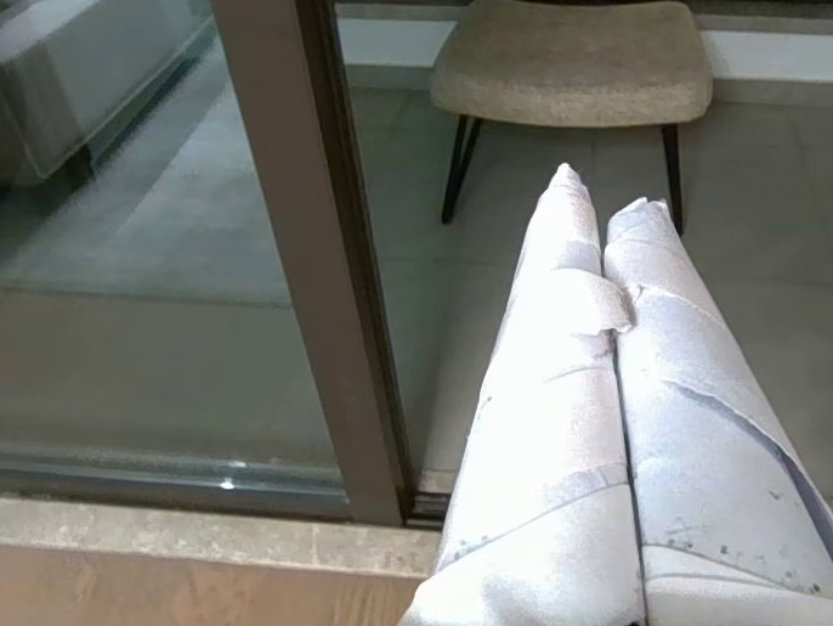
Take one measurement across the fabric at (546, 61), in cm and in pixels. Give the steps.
Physical span ≈ 62.1 cm
Edges: (438, 60), (710, 65)
Apparent span = √((710 - 438)² + (65 - 60)²) = 272 px
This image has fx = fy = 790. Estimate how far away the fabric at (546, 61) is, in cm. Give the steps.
Distance = focal length × physical span / apparent span = 790 × 62.1 / 272 = 180.4 cm
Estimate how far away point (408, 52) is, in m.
2.42
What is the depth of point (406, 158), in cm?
214.4
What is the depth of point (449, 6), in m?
2.30
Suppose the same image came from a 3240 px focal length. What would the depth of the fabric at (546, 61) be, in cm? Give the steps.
Distance = focal length × physical span / apparent span = 3240 × 62.1 / 272 = 739.7 cm
